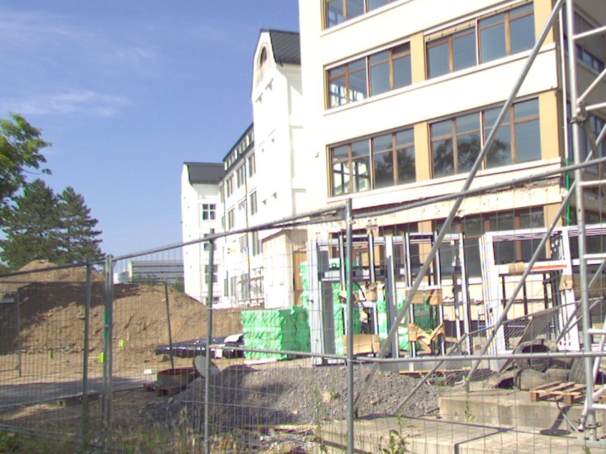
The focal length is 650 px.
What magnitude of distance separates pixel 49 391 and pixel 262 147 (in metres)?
36.5

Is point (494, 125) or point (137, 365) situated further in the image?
point (137, 365)

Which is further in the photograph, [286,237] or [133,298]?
[286,237]

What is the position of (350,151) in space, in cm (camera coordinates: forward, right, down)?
(3164, 237, -352)

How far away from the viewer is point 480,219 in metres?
26.1

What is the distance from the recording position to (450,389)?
10259mm

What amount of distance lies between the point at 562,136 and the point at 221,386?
752 inches

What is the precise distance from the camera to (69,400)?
1208 cm

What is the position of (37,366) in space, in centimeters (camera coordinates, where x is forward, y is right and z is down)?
(1902, -740, 387)

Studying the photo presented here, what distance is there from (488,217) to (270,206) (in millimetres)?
23238

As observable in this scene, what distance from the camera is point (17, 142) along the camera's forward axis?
2689 centimetres

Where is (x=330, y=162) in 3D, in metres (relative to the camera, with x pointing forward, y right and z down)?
(32.18, 1.44, -3.01)

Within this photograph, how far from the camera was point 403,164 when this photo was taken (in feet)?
119

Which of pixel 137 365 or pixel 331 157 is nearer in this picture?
pixel 137 365

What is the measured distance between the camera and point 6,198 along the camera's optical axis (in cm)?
2400

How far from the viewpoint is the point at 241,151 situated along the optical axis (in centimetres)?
7452

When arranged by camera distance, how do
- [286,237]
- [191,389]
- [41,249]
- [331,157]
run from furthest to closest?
[41,249] > [286,237] > [331,157] > [191,389]

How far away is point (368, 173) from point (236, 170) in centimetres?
4207

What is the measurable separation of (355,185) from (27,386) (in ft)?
75.2

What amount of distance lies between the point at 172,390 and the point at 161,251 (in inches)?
204

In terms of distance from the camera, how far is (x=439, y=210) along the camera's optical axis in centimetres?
2712

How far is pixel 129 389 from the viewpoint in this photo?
43.4 feet

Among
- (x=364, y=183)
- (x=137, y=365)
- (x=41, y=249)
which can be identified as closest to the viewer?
(x=137, y=365)
